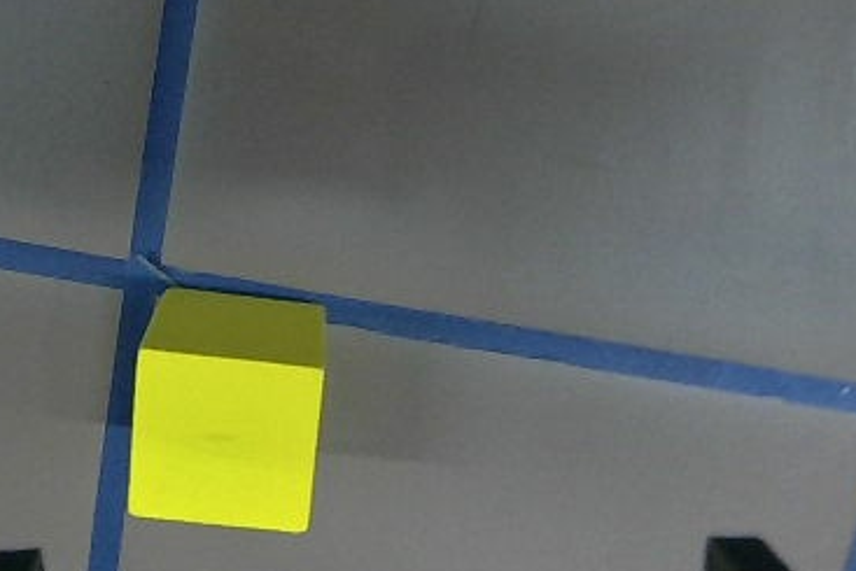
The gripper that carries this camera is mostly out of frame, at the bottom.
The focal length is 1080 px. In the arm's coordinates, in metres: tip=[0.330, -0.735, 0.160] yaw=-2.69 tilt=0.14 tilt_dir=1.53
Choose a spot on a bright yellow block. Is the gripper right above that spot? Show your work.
Bright yellow block: at (222, 423)
Where the gripper would land: (361, 254)
Error right in the picture ≈ -0.038 m
Error up in the picture ≈ -0.038 m
Picture right, in the arm's axes = (cos(yaw), sin(yaw)) = (cos(-2.69), sin(-2.69)) = (-0.900, -0.436)
Picture up, in the arm's axes = (-sin(yaw), cos(yaw)) = (0.436, -0.900)
Move = error right · picture right + error up · picture up = -0.038 · (-0.900, -0.436) + (-0.038) · (0.436, -0.900) = (0.018, 0.051) m
Goal = tip + move = (0.330, -0.735) + (0.018, 0.051) = (0.348, -0.684) m
Distance to move = √(0.018² + 0.051²) = 0.054 m
Lined up (within 0.02 m)? 0.054 ≥ 0.02, so no
